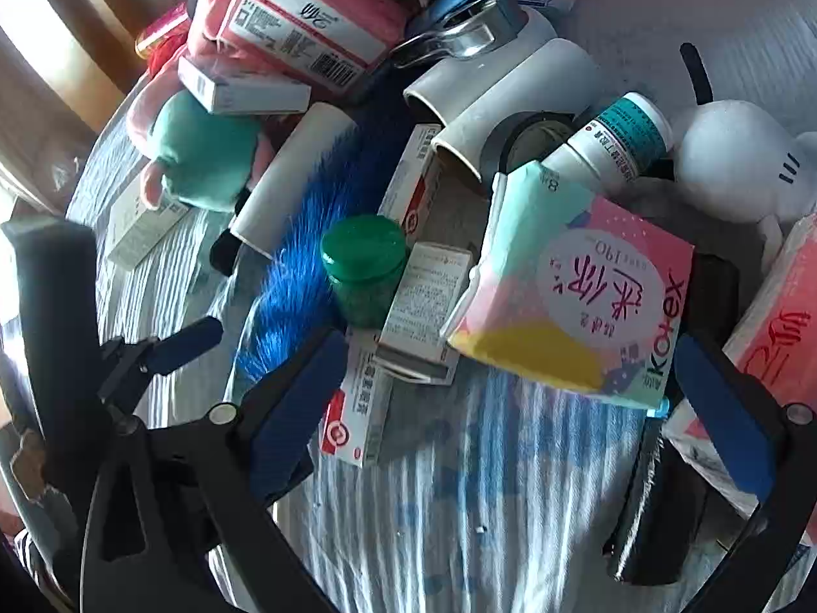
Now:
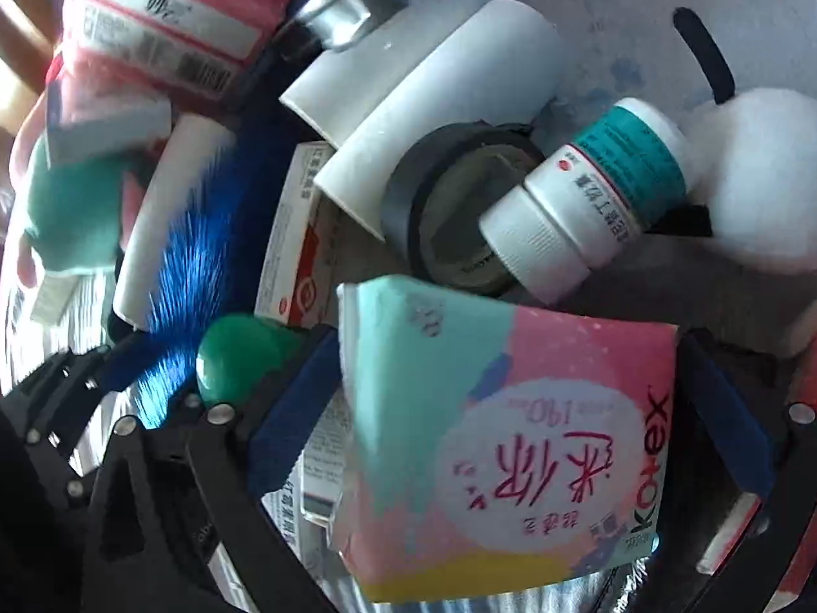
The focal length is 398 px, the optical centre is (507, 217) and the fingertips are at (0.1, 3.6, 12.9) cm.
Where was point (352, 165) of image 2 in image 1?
[462, 131]
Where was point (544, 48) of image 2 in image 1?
[586, 72]
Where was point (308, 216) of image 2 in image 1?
[422, 169]
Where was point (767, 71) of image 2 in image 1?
[749, 94]
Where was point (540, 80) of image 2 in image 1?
[582, 91]
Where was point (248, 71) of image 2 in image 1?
[369, 74]
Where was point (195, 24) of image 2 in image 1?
[336, 32]
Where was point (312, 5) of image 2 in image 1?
[454, 30]
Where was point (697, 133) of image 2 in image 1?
[676, 120]
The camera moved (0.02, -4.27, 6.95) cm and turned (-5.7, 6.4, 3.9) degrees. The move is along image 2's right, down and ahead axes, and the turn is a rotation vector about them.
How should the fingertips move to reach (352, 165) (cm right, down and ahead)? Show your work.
Same point in image 1: (462, 131)
Lens distortion: small
Without the rotation = (462, 131) rotated by (5.7, -6.4, -3.9) degrees = (407, 91)
Shift in y = 91 - 165 = -74 px
Pixels from centre = 91 - 217 = -126 px
Depth = (focal length * move down - pixels from centre * move ahead) / shift = (398 * (-4.27) - (-126) * 6.95) / (-74) = (-1699.46 - (-875.7)) / (-74) = -823.76 / (-74) = 11.1 cm
Right of the camera ~ -4.6 cm
Down from the camera ~ -1.5 cm
From the fingertips = (right, down, depth) - fingertips = (-4.6, -1.5, 11.1) - (0.1, 3.6, 12.9) = (-4.7, -5.1, -1.8) cm
Is that point where the fingertips would close? no
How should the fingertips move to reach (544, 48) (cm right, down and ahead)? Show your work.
Same point in image 1: (586, 72)
Lens distortion: too large to triangulate
Depth by eye ~ 12.6 cm
Right of the camera ~ 1.2 cm
Down from the camera ~ -5.7 cm
From the fingertips = (right, down, depth) - fingertips = (1.2, -5.7, 12.6) - (0.1, 3.6, 12.9) = (1.1, -9.3, -0.3) cm
Is that point where the fingertips would close? no
